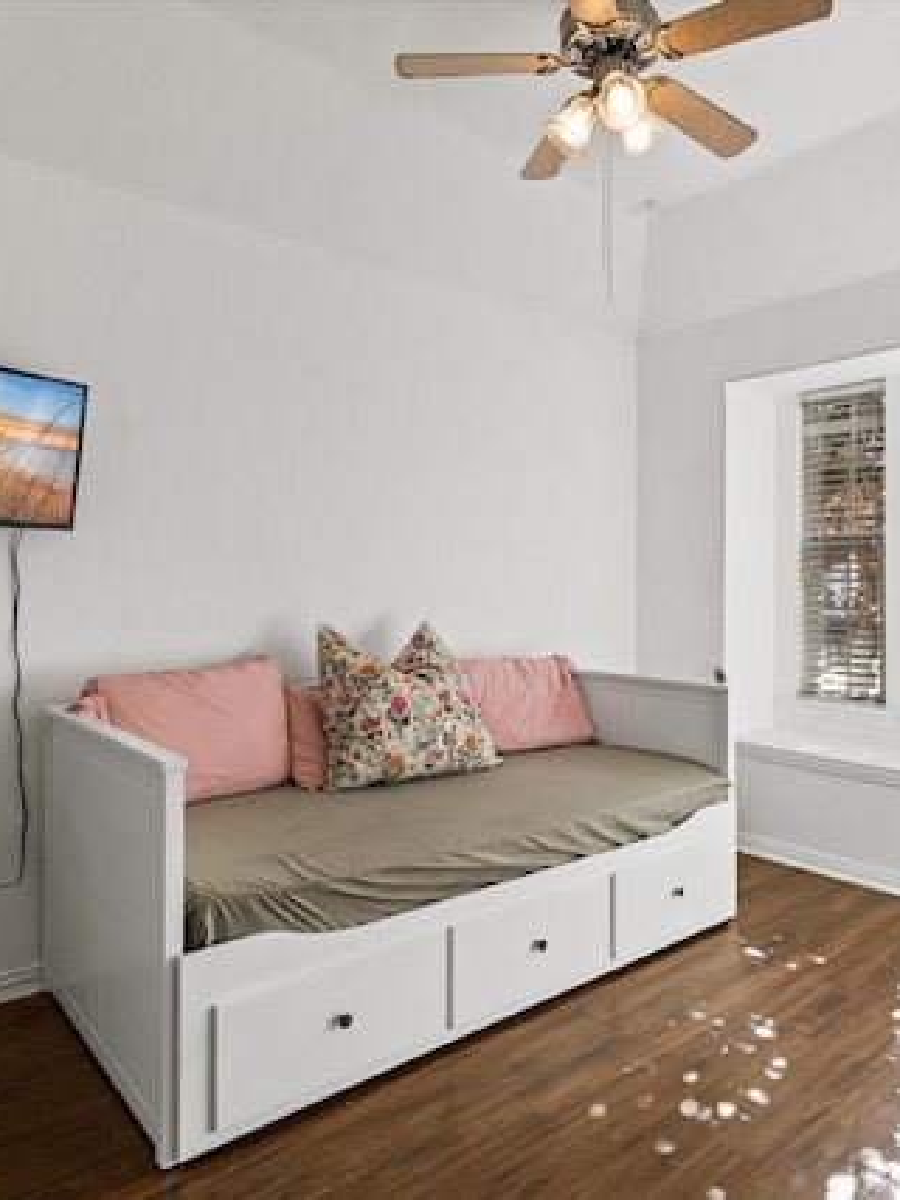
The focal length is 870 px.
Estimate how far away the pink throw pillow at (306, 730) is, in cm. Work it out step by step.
Endpoints: (303, 684), (311, 790)
Physical size ≈ 33.0 cm
Size in pixels = √((311 − 303)² + (790 − 684)²) = 106 px
Distance = focal length × physical size / size in pixels = 870 × 33.0 / 106 = 270.8 cm
